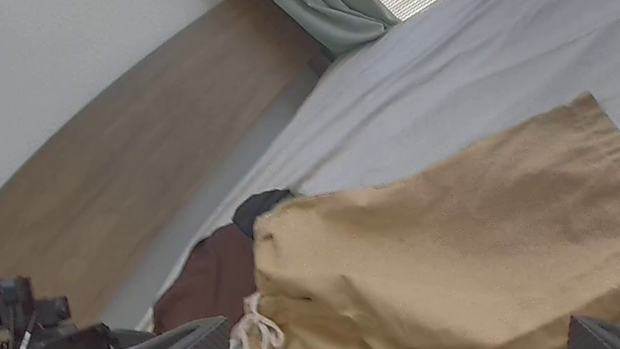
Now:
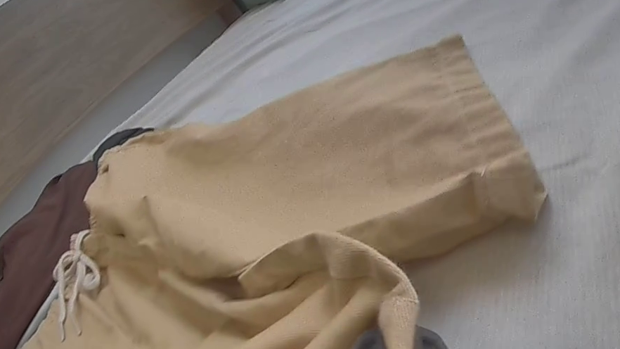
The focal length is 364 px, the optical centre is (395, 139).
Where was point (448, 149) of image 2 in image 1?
[617, 209]
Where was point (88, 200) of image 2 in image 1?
[261, 269]
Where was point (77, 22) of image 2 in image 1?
[183, 92]
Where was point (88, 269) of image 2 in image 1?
[271, 329]
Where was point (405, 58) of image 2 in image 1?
[545, 117]
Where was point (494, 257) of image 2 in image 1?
out of view
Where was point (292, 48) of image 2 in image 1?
[410, 103]
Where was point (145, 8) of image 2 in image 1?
[243, 70]
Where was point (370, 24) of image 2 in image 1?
[487, 77]
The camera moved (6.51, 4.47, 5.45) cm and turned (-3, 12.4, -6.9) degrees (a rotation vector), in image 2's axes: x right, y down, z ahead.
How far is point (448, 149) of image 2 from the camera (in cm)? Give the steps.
Match in image 1: (617, 209)
Lens distortion: too large to triangulate
Depth ~ 19.7 cm
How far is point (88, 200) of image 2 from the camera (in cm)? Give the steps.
Match in image 1: (261, 269)
Lens distortion: too large to triangulate
Depth ~ 30.1 cm
